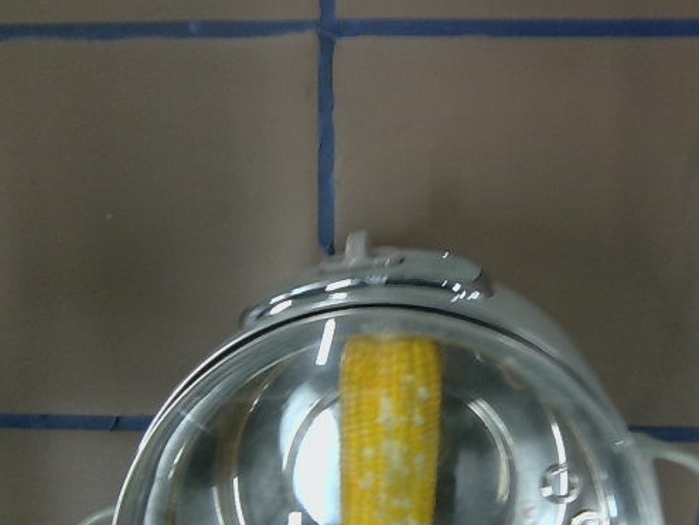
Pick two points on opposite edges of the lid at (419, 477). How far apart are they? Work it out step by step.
Real size ≈ 22.7 cm
Edge pixels: (128, 476), (651, 479)
Apparent size = sqrt((651 - 128)^2 + (479 - 476)^2) = 523 px
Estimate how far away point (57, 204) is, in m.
0.405
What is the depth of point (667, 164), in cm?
38.7
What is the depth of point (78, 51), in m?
0.390
